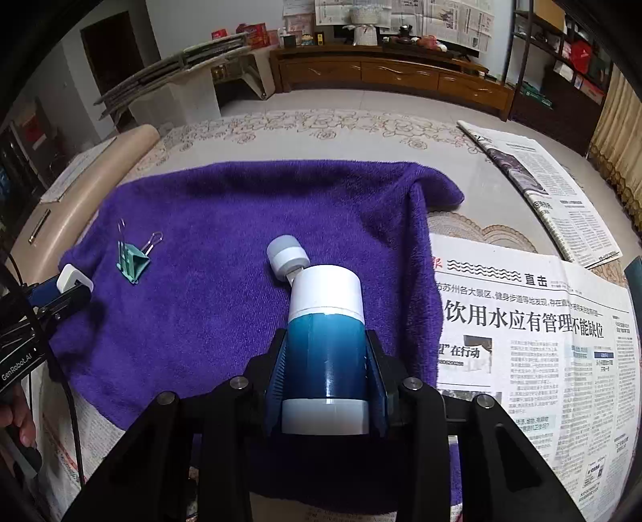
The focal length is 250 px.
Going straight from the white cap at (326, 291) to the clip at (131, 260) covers 17.8 cm.
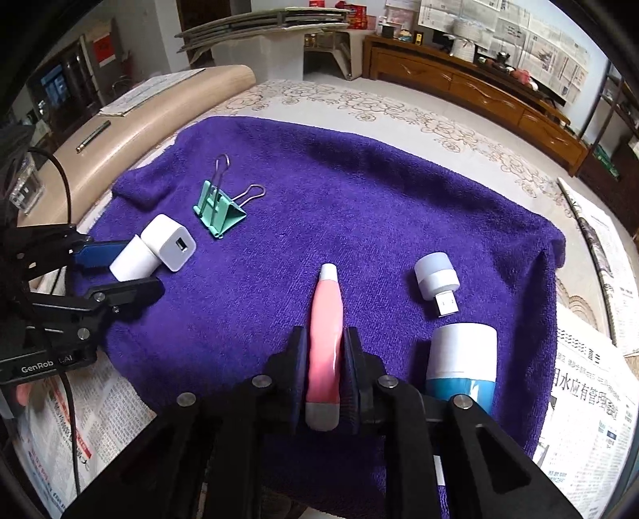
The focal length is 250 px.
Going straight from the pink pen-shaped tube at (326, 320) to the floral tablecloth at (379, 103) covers 32.5 cm.
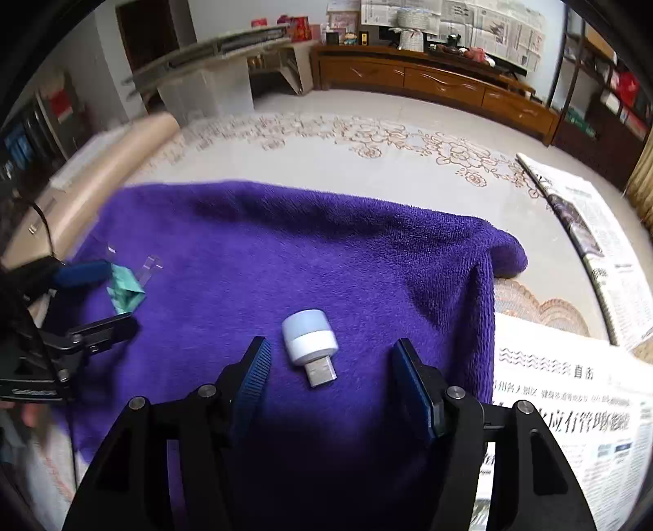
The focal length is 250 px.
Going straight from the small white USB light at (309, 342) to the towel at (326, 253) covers 6.7 cm.
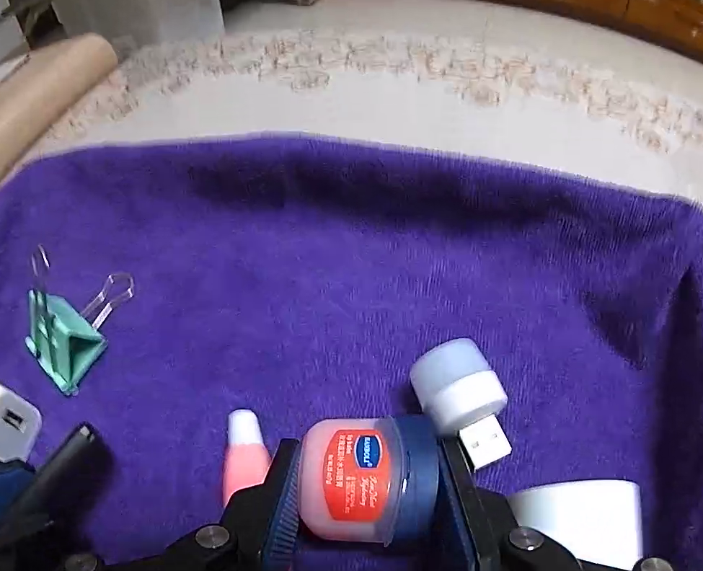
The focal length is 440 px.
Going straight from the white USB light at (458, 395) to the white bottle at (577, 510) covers 4.4 cm.
